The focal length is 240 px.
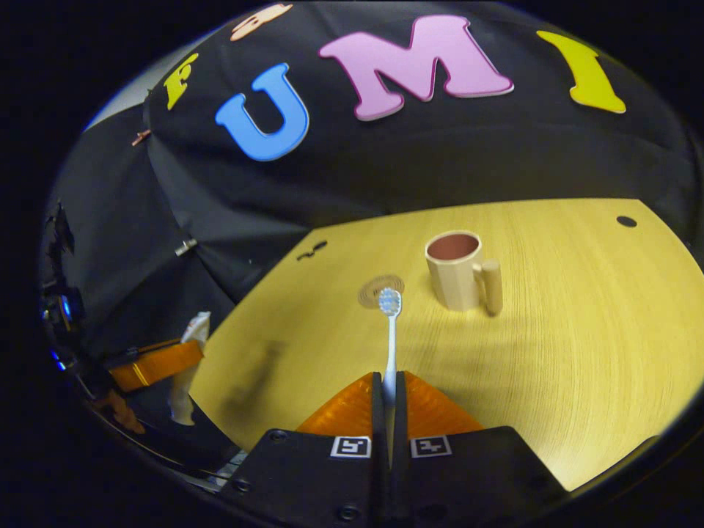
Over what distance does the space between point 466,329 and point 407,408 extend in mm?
236

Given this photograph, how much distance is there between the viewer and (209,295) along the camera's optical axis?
905 millimetres

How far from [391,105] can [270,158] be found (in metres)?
0.41

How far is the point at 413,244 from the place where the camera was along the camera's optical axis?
531 mm

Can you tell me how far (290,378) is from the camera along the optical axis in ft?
1.11

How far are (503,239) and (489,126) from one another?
30.6 centimetres

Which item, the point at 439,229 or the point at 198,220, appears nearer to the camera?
the point at 439,229

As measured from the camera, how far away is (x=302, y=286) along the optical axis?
0.58m

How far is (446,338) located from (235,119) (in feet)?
2.81

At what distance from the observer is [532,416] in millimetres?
140

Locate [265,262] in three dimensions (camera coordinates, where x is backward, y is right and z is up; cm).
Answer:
(-98.5, -38.0, 0.7)

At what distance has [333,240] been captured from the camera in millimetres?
743

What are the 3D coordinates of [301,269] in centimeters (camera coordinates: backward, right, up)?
(-67.0, -14.8, -1.7)

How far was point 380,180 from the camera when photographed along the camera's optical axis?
0.62 meters

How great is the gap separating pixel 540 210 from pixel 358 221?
22.23 inches

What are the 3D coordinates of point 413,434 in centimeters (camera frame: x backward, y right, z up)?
(-7.0, 2.2, -7.9)

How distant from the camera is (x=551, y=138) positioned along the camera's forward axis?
0.32 m

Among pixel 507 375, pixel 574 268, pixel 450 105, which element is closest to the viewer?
pixel 507 375

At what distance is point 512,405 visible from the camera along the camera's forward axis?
0.544 feet

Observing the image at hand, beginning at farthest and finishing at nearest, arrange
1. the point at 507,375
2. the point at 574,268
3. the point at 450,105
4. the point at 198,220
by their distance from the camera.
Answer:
the point at 198,220 > the point at 450,105 > the point at 574,268 > the point at 507,375

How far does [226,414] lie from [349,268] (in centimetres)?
46.1

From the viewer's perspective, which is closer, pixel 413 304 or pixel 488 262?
pixel 488 262

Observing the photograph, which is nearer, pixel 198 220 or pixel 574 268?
pixel 574 268
